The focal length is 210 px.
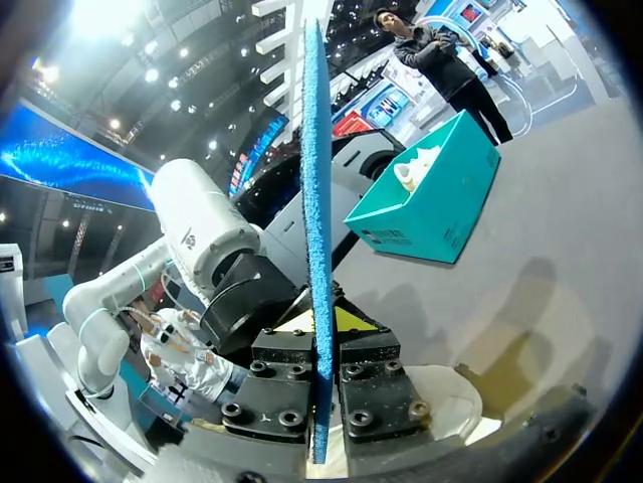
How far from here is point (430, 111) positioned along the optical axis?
476.2 cm

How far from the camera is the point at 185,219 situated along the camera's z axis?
0.649 ft

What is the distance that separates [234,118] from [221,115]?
545 mm

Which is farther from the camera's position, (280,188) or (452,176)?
(280,188)

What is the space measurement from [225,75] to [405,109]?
17.696 ft

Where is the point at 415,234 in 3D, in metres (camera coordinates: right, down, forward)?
(0.152, 0.005, 0.341)

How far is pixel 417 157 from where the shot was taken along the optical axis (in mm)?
573

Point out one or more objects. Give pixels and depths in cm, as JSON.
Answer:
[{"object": "insole", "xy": [312, 201], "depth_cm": 6.9}]

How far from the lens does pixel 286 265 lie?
2.552 m

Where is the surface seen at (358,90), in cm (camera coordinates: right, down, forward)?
(112.4, -498.4, 624.0)

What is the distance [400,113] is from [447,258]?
22.905 ft

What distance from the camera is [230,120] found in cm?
526.7

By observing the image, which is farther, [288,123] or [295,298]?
[288,123]

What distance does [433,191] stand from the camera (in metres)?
0.300

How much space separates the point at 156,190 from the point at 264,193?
2477 mm

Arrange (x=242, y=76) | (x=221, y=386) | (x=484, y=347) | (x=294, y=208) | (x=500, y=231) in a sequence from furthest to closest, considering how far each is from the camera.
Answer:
1. (x=242, y=76)
2. (x=294, y=208)
3. (x=221, y=386)
4. (x=500, y=231)
5. (x=484, y=347)

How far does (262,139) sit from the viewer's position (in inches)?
231.71

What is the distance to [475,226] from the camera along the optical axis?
12.41 inches
